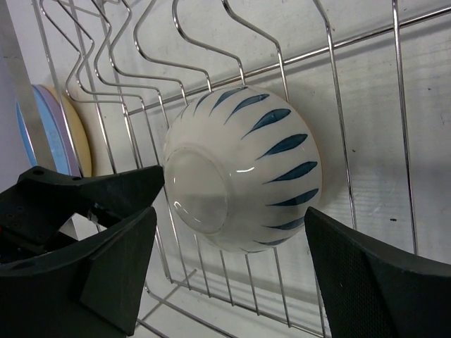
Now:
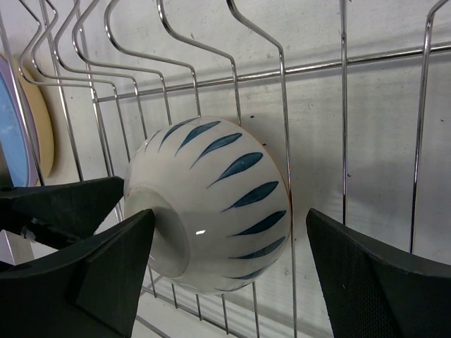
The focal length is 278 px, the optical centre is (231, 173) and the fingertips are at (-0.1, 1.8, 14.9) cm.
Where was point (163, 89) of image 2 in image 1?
[183, 94]
